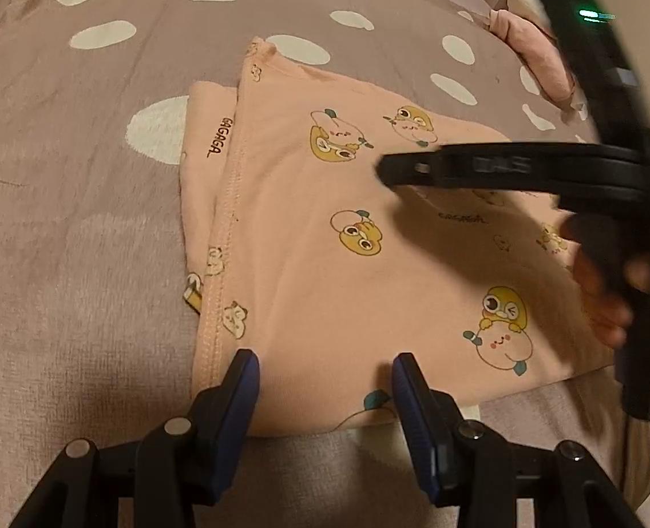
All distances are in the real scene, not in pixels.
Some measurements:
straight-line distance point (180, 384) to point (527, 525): 6.1 inches
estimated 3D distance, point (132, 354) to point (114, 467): 1.8 inches
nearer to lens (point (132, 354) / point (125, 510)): point (125, 510)
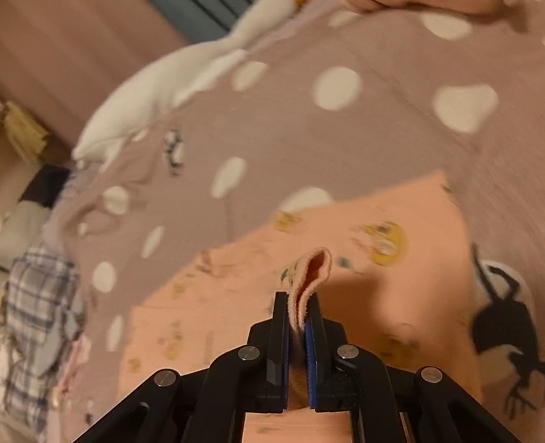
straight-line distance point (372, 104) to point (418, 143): 3.8 inches
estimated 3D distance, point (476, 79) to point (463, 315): 9.4 inches
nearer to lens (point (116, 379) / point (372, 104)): point (372, 104)
